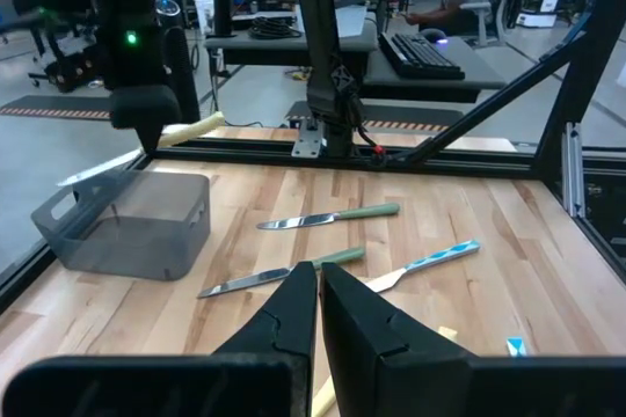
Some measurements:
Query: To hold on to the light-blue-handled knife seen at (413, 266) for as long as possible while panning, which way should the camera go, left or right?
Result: right
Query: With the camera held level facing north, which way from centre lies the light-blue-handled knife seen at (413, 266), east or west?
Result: east
